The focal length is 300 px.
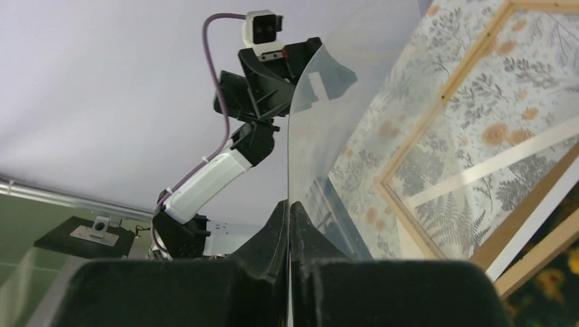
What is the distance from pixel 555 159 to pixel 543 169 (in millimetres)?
19

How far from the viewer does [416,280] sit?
0.103ft

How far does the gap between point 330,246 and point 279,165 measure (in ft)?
2.82

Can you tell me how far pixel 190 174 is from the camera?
0.56m

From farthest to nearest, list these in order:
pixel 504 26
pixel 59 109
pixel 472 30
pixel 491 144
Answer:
pixel 59 109 > pixel 472 30 > pixel 504 26 > pixel 491 144

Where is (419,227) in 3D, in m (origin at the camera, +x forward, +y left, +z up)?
(0.555, -0.240, -0.115)

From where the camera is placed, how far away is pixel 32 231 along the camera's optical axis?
0.87m

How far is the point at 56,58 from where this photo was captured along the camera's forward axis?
67.5 centimetres

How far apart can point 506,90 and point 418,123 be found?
179 mm

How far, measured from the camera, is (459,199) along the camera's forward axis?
0.50 m

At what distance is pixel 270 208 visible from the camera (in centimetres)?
101.8

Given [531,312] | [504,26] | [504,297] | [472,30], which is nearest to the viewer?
[531,312]

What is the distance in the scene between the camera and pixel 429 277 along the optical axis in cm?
3.2

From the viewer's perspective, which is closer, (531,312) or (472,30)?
(531,312)

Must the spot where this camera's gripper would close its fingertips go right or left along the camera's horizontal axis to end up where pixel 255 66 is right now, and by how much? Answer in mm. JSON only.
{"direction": "left", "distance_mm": 49}

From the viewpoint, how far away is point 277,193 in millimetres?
994

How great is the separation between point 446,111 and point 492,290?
632 mm

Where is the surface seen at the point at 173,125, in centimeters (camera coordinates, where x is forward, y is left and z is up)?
(80.7, 32.7, 11.5)

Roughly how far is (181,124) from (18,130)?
0.39m

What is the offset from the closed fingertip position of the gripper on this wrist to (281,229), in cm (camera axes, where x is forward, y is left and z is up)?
(-5.1, 0.3, -0.3)

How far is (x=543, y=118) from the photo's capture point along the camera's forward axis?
42.1 cm

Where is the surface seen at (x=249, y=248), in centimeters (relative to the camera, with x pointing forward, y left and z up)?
(8.3, 1.2, -2.3)

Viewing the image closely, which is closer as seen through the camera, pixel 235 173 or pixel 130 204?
pixel 235 173

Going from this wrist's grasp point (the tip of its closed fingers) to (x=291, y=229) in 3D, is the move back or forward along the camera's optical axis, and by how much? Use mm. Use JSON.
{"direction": "back", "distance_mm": 48}

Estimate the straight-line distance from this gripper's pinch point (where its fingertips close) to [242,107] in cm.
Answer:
37.8

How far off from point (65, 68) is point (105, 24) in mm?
147

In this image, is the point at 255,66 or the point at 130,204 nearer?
the point at 255,66
